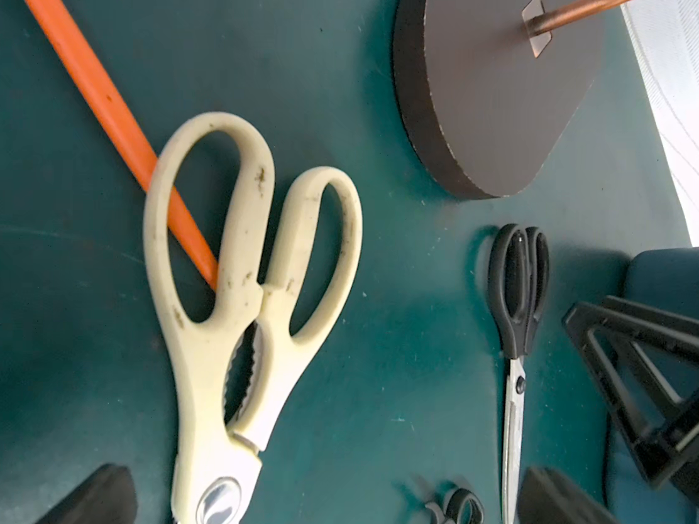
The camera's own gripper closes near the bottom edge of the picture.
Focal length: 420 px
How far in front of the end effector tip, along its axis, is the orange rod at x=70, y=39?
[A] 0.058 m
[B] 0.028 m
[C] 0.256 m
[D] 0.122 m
A
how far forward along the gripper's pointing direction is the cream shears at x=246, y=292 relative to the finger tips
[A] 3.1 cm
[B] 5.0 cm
B
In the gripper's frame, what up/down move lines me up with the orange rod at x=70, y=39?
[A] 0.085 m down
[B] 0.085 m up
B
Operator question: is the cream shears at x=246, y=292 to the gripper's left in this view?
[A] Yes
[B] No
A
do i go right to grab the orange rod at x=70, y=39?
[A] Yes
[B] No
B
